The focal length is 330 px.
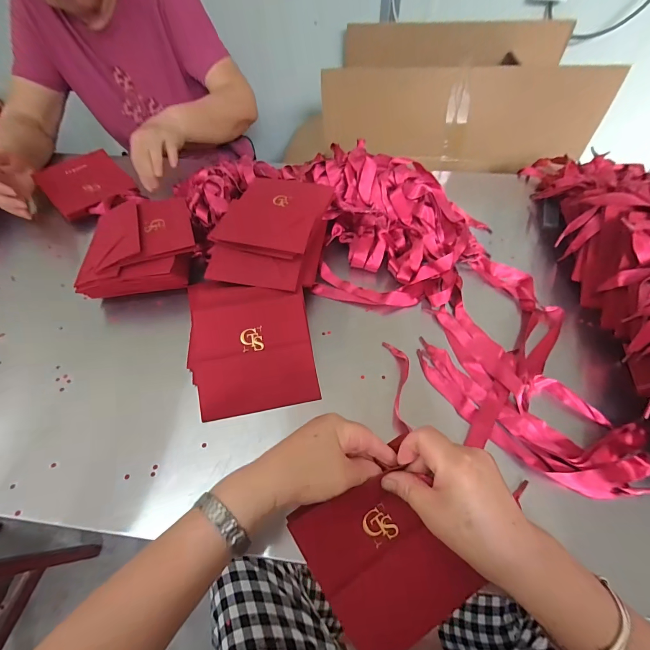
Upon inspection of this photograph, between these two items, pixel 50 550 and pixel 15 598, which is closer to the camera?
pixel 15 598

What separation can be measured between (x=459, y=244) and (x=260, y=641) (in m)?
0.613

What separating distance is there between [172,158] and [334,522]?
1.944 feet

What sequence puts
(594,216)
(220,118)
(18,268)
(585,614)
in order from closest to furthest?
(585,614), (594,216), (18,268), (220,118)

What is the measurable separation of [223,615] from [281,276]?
47.1cm

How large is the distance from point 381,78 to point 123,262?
2.176 feet

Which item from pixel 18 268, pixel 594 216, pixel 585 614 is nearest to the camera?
pixel 585 614

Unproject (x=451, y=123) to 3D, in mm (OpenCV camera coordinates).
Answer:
(282, -451, 734)

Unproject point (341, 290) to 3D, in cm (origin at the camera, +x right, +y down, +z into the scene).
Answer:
(2.5, -5.3, 49.5)

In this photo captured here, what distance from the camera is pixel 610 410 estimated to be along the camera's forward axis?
446mm

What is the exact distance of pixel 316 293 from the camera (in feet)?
1.612

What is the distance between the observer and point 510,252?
2.464ft

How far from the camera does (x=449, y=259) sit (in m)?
0.485

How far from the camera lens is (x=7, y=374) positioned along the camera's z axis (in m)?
0.435

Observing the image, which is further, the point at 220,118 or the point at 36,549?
the point at 36,549

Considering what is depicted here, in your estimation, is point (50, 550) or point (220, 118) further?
point (50, 550)

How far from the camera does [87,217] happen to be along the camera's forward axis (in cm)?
62.5

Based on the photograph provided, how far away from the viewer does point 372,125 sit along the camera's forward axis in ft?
2.563

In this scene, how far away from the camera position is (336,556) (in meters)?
0.289

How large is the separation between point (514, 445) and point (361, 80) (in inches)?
30.51

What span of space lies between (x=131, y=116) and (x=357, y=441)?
0.962m

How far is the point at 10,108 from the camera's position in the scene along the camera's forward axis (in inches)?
29.15

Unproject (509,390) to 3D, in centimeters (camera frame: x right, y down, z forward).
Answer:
(21.6, 7.7, 38.6)
